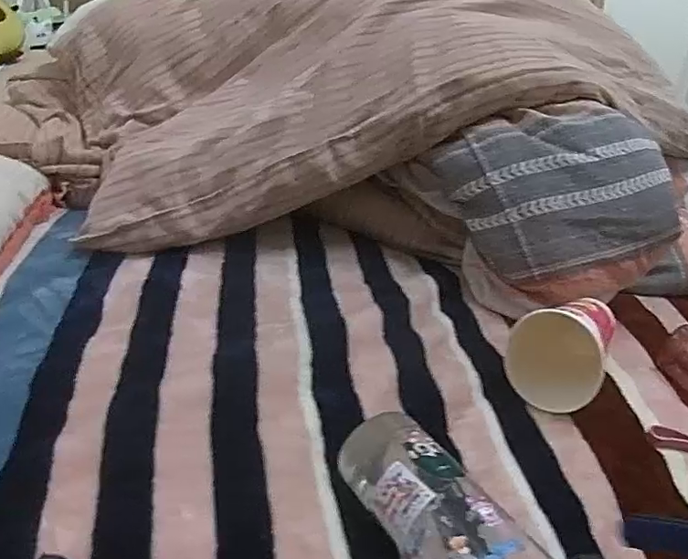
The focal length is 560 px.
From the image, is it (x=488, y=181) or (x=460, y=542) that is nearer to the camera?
(x=460, y=542)

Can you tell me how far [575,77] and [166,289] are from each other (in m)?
0.49

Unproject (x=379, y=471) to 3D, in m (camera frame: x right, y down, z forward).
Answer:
(0.020, 0.105, 0.297)

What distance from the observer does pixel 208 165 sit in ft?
1.79

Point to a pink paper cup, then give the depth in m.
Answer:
[561, 349], 0.405 m

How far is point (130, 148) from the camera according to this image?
21.97 inches

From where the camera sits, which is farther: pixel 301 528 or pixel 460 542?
pixel 301 528

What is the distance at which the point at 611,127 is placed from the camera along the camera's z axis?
1.787ft

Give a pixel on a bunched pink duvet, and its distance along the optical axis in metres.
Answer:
(323, 89), 0.579 metres

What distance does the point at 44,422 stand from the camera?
317 mm

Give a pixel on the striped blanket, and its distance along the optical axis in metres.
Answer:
[177, 509], 0.285 metres

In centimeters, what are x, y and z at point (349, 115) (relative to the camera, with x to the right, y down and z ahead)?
(0.7, -17.1, 56.6)

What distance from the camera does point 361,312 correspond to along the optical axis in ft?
1.62

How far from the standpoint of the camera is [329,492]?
31.7 cm

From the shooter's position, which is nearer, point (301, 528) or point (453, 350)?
point (301, 528)

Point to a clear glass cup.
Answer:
(438, 522)

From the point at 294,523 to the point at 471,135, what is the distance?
431 millimetres

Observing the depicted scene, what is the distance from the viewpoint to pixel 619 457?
1.244 ft

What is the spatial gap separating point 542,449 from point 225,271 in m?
0.33

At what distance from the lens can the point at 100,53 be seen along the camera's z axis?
0.66 m

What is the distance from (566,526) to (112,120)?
0.65 m
